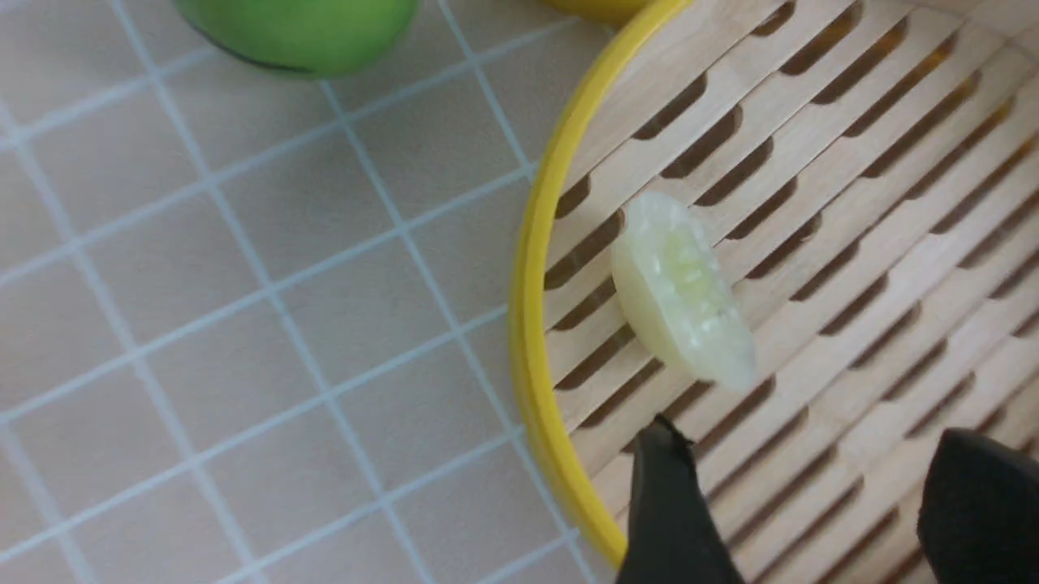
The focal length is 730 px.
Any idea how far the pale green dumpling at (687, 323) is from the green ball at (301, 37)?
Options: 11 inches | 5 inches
5 inches
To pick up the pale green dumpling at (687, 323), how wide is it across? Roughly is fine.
1 inch.
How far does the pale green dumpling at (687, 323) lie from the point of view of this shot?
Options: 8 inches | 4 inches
8 inches
